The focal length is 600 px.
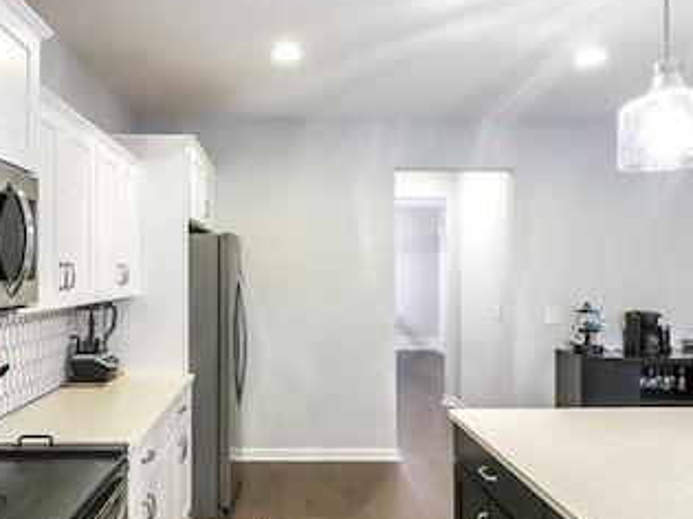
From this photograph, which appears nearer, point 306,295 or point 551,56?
point 551,56

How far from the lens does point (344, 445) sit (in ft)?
14.7

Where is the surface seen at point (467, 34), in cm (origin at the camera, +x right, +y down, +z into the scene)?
(58, -110, 299)

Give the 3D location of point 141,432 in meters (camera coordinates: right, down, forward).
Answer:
(-0.71, 0.60, 2.00)

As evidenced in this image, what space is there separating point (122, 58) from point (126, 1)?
2.33 ft

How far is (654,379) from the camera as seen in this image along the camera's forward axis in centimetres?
467

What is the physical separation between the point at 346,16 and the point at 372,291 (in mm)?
2279

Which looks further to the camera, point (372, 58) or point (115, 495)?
point (372, 58)

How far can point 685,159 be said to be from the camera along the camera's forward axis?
91.5 inches

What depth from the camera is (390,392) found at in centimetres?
453

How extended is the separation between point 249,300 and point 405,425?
222 centimetres

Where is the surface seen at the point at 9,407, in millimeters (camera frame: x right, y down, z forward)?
(-1346, 593, 2270)

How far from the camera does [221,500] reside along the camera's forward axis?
130 inches

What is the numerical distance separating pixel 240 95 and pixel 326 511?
266cm

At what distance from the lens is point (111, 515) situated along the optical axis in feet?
5.38

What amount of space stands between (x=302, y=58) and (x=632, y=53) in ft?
5.80

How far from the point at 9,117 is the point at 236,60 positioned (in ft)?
5.89

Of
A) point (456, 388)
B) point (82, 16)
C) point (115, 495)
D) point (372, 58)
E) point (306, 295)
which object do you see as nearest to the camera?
point (115, 495)

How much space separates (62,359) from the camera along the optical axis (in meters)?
2.87

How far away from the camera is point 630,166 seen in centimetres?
248

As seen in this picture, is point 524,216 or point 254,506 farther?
point 524,216

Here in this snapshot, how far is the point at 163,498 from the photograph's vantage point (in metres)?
2.44

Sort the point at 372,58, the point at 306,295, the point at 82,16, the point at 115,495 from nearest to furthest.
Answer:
the point at 115,495 < the point at 82,16 < the point at 372,58 < the point at 306,295
